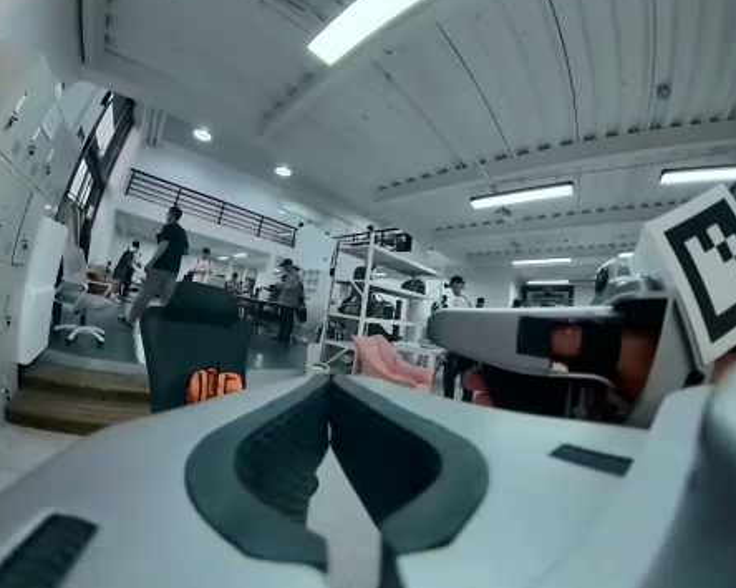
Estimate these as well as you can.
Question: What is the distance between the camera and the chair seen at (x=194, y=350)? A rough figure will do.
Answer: 97 centimeters

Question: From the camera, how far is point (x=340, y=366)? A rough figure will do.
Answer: 328 centimeters

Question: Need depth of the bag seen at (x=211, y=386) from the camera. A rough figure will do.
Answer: 88 centimeters

